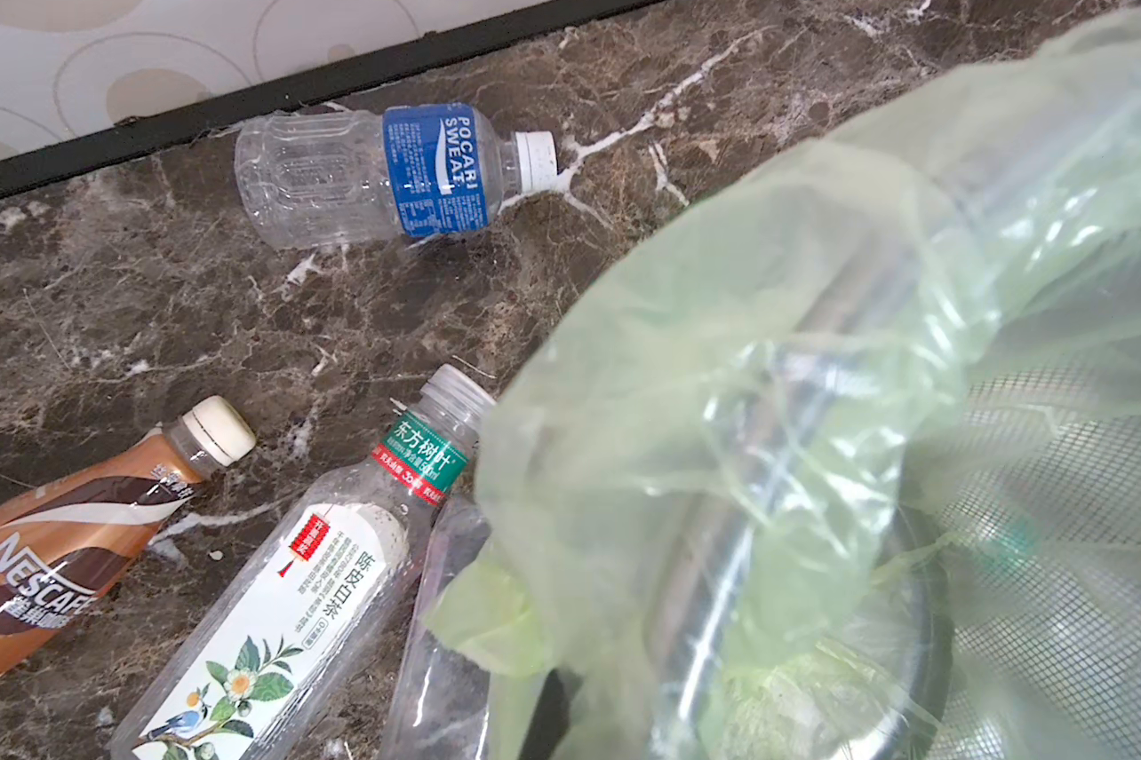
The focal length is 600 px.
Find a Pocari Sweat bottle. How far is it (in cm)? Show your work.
Position in the image: (400, 173)
Edges: (238, 183), (556, 165)
Size in the image = sqrt((556 - 238)^2 + (183 - 165)^2) = 319 px
Actual size: about 15.9 cm
Depth = focal length * actual size / size in the image = 600 * 15.9 / 319 = 29.9 cm
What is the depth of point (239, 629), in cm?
25.5
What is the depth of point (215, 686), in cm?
24.8
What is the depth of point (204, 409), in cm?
29.8
